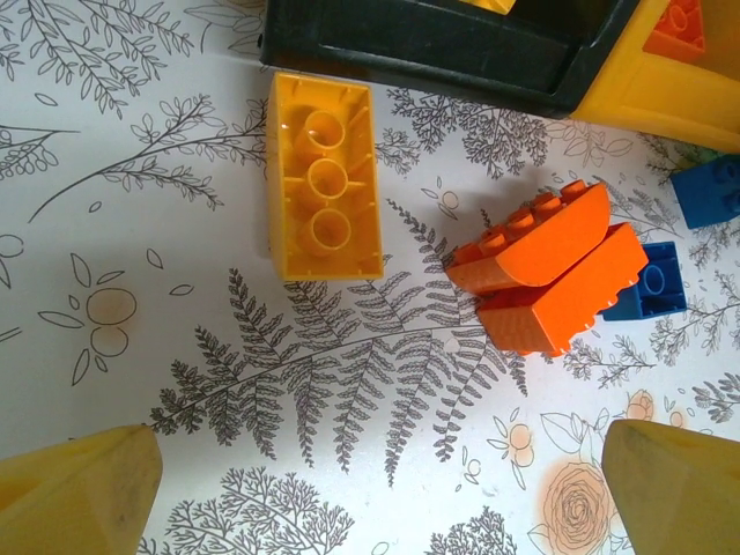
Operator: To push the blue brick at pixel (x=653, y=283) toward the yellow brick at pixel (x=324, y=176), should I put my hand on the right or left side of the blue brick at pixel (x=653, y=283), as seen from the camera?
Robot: right
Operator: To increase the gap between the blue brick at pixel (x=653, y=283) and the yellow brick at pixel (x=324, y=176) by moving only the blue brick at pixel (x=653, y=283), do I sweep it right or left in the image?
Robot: right
